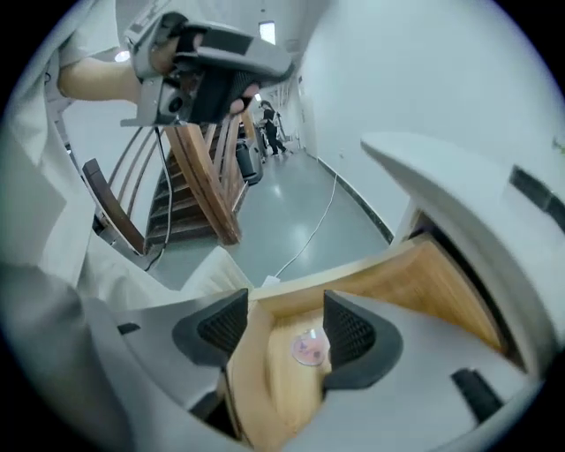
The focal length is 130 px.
Of the spot at column 341, row 138 and the round pink compact at column 307, row 346, the one farther from the camera is the spot at column 341, row 138.
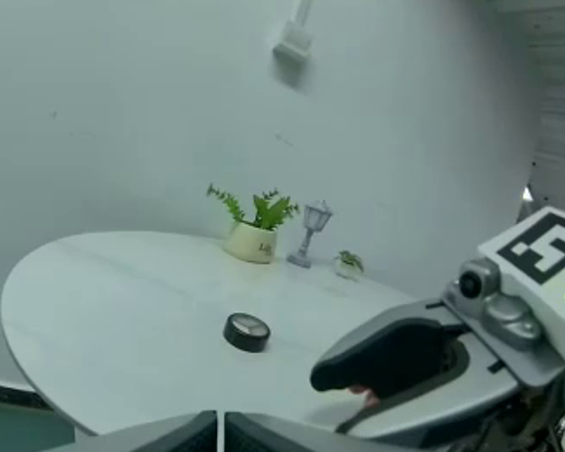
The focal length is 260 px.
Of the spot at column 91, row 284 and the spot at column 412, row 214, the one farther from the camera is the spot at column 412, row 214.
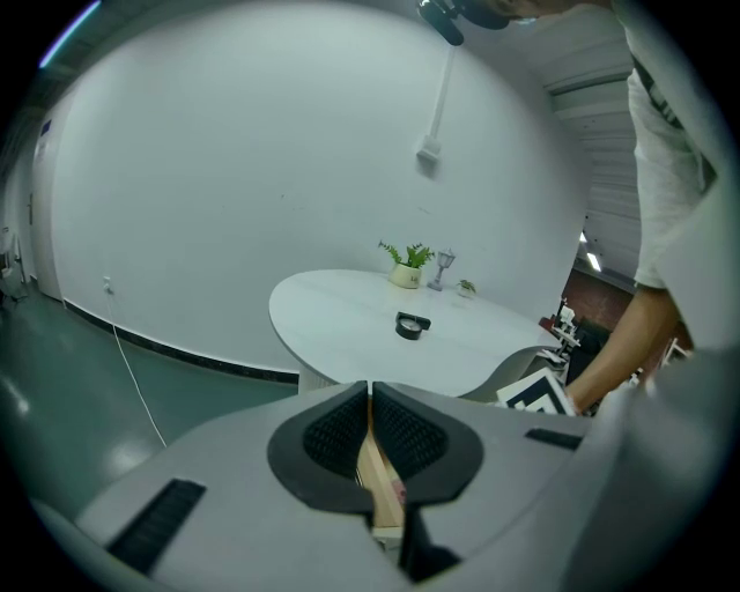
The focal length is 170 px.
Of the spot at column 458, row 293 and the spot at column 330, row 164, the one farther from the camera is the spot at column 458, row 293.
